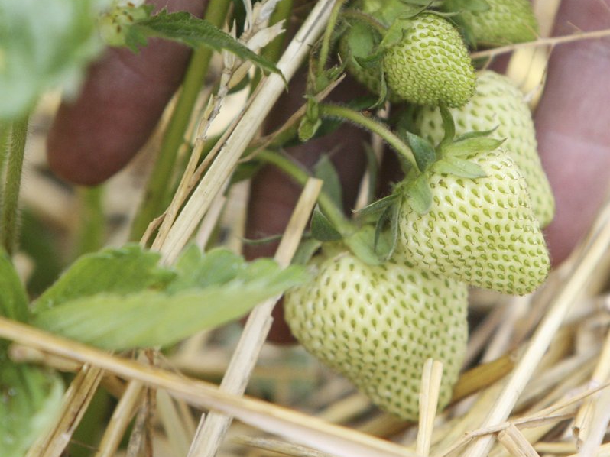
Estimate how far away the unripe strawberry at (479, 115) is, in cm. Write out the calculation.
Edges: (419, 111), (554, 214)
Actual size ≈ 2.8 cm
Size in the image = √((554 - 419)² + (214 - 111)²) = 170 px
Focal length ≈ 1960 px
Depth = focal length · actual size / size in the image = 1960 · 2.8 / 170 = 32.3 cm
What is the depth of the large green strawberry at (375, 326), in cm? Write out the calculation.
Edges: (284, 298), (463, 363)
Actual size ≈ 3.1 cm
Size in the image = √((463 - 284)² + (363 - 298)²) = 190 px
Depth = focal length · actual size / size in the image = 1960 · 3.1 / 190 = 32.0 cm
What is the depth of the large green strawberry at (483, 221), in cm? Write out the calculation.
Edges: (399, 240), (545, 241)
Actual size ≈ 2.3 cm
Size in the image = √((545 - 399)² + (241 - 240)²) = 146 px
Depth = focal length · actual size / size in the image = 1960 · 2.3 / 146 = 30.9 cm
